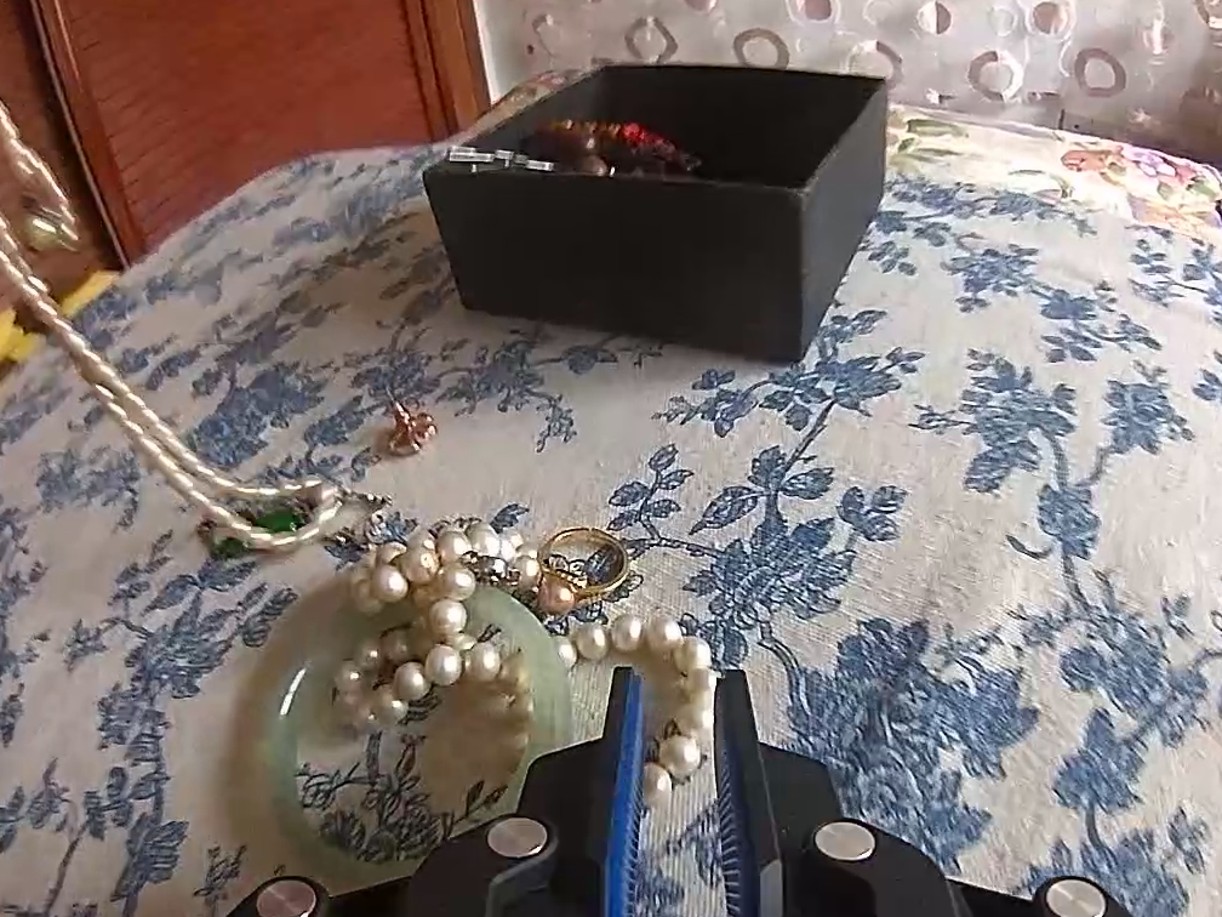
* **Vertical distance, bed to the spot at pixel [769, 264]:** 1.3 in.
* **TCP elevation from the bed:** 0.6 in.
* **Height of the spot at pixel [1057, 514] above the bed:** 0.0 in.
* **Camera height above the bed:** 5.3 in.
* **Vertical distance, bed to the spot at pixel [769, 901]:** 2.0 in.
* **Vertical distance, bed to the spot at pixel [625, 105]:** 1.5 in.
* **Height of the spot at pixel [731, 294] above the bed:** 0.9 in.
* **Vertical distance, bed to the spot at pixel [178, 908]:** 0.0 in.
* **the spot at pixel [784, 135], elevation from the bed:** 1.2 in.
